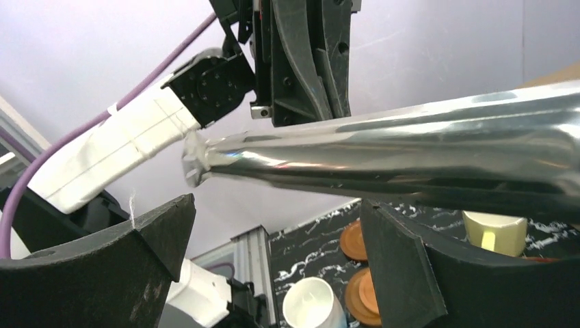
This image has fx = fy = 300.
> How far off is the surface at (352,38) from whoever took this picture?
Roughly 23.4 in from the viewpoint.
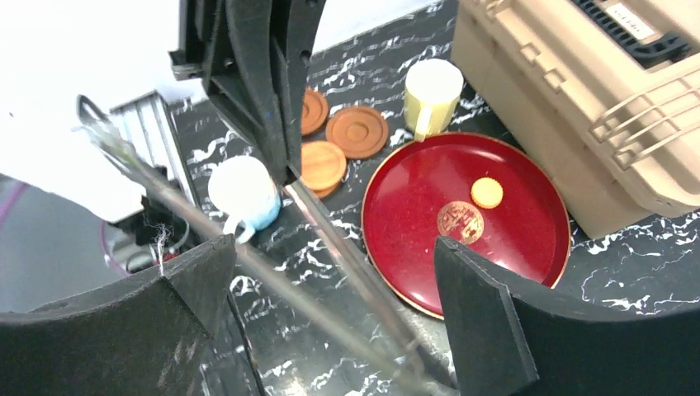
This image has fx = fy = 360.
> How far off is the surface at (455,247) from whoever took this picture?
Roughly 4.9 in from the viewpoint.
